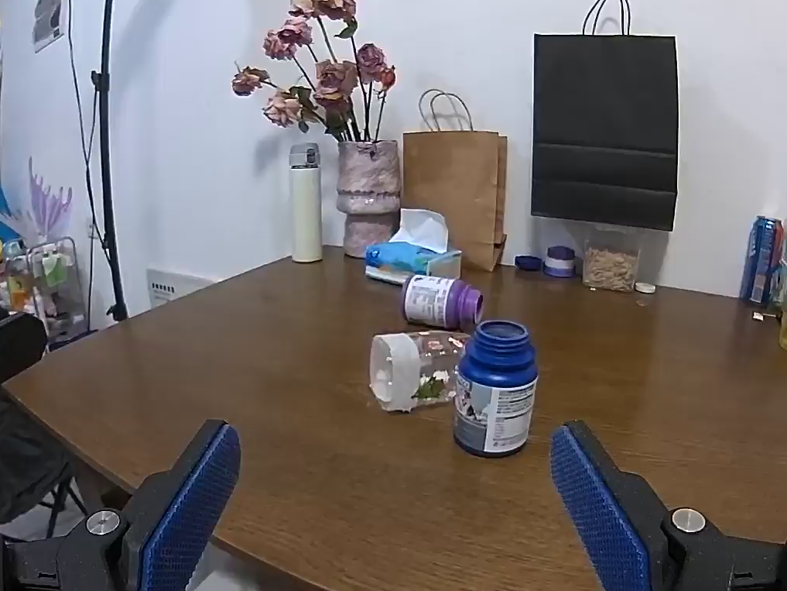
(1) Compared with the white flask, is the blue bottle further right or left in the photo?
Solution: right
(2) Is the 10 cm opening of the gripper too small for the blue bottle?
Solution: No
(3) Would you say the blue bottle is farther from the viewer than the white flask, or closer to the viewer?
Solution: closer
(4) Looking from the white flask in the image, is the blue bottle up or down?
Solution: down
